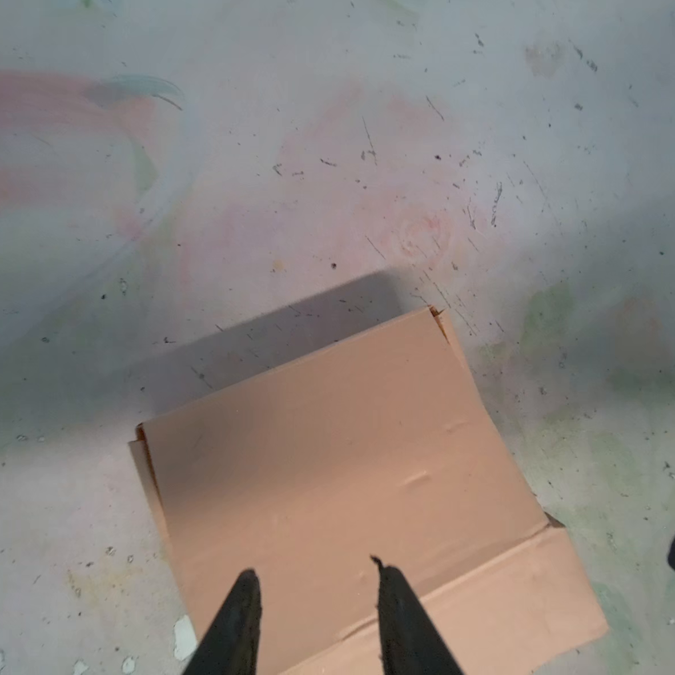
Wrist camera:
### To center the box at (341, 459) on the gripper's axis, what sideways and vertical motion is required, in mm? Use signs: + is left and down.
-9, 20

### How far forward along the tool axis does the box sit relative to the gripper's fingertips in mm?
63

